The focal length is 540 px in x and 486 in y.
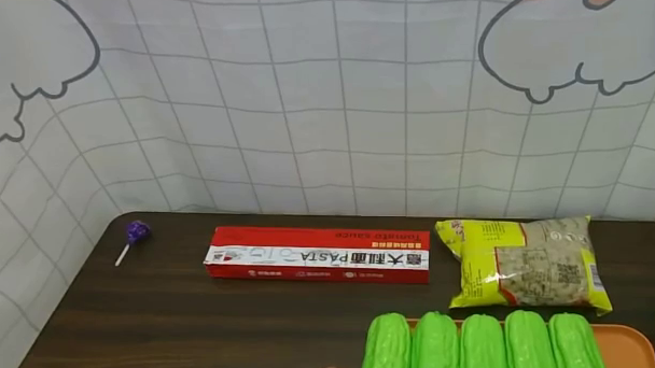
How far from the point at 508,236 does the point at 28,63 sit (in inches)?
22.46

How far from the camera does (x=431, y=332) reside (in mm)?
556

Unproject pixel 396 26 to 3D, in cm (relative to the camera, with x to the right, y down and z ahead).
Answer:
(6.9, -17.1, 51.9)

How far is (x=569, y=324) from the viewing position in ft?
1.759

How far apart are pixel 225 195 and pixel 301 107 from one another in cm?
22.7

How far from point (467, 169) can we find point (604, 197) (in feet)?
0.652

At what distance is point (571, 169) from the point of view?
2.108 feet

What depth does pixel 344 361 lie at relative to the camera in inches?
24.61

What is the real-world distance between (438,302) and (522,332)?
16.6cm

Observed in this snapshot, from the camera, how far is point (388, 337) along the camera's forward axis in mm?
553

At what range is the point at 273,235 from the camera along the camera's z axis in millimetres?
707

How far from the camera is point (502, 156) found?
2.074 ft

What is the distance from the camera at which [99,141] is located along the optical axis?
0.718 metres

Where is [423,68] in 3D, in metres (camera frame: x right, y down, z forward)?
(0.102, -0.134, 0.553)

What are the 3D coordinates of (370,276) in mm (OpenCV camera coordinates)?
(56, 128, 666)

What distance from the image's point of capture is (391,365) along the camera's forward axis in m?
0.526

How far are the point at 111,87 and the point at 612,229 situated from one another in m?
0.712
